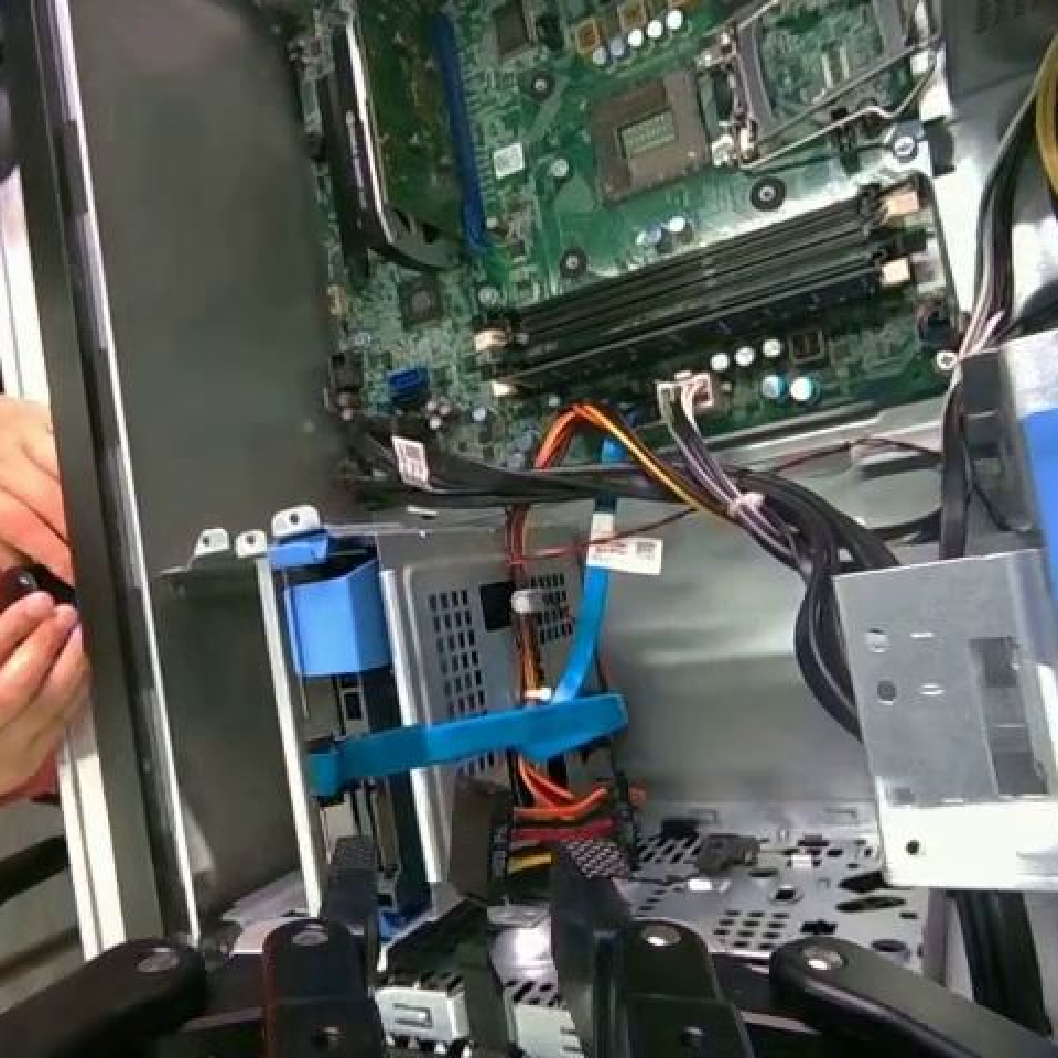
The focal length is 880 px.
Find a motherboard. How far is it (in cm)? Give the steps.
Position in the image: (589, 199)
Opposite edges: (326, 240), (928, 200)
Size in pixels = √((928 − 326)² + (240 − 200)²) = 603 px
Actual size ≈ 25.1 cm
Depth = focal length × actual size / size in pixels = 880 × 25.1 / 603 = 36.6 cm
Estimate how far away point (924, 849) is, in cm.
16.5
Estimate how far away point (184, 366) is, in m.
0.314
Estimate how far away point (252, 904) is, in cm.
28.4
